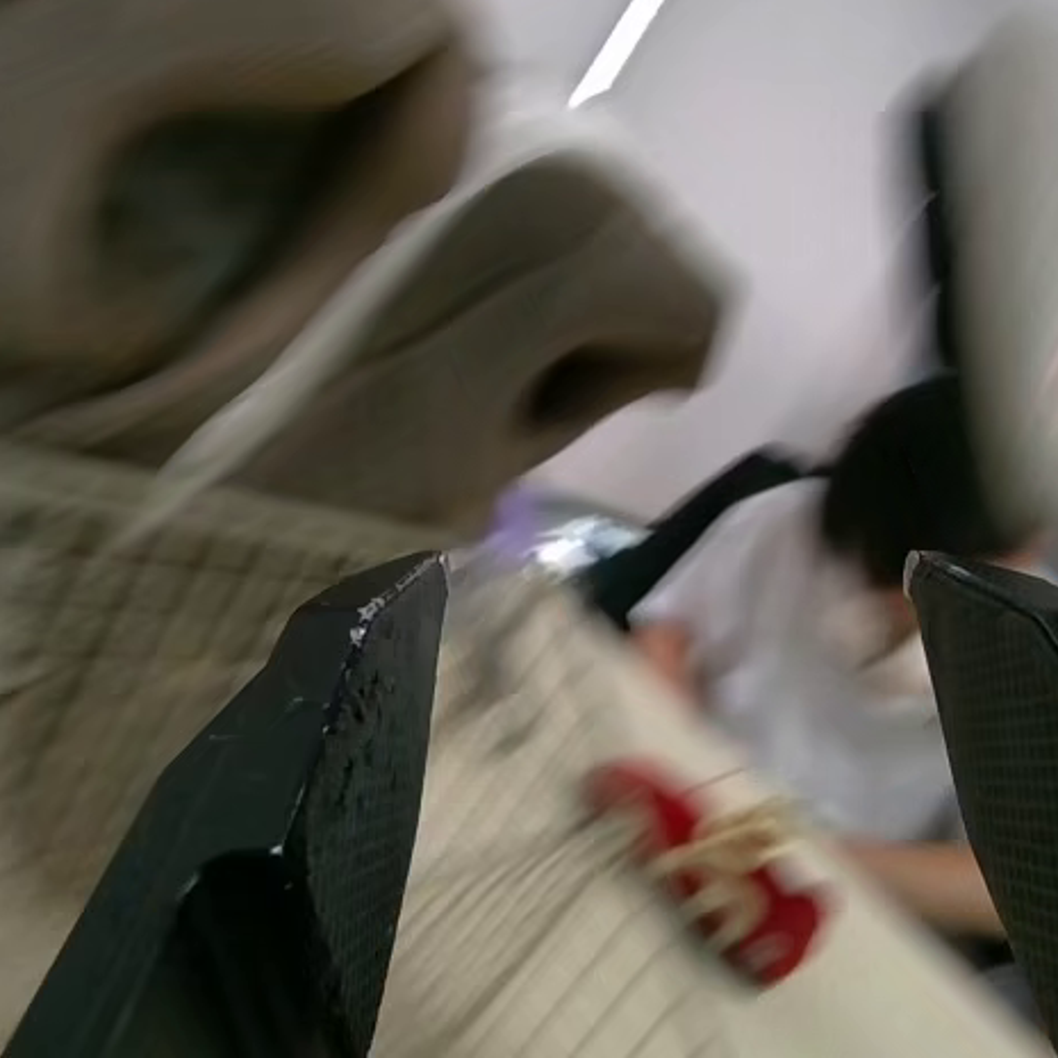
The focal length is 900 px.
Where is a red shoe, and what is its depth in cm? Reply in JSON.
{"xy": [713, 863], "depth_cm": 45.5}
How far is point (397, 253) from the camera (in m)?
0.17
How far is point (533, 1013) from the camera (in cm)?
33.3
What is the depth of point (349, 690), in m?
0.07
